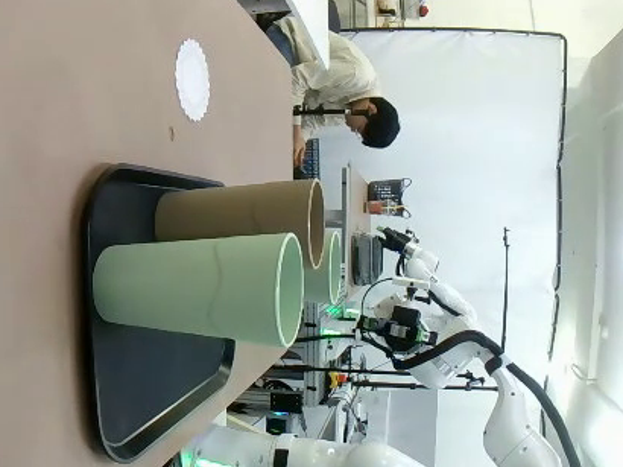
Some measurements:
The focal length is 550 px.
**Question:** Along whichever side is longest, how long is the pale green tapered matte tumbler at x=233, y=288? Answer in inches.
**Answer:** close to 6.4 in

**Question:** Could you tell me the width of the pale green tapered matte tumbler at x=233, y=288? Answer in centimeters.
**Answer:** 6.7 cm or so.

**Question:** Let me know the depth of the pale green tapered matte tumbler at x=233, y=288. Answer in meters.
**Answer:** Depth: 0.370 m.

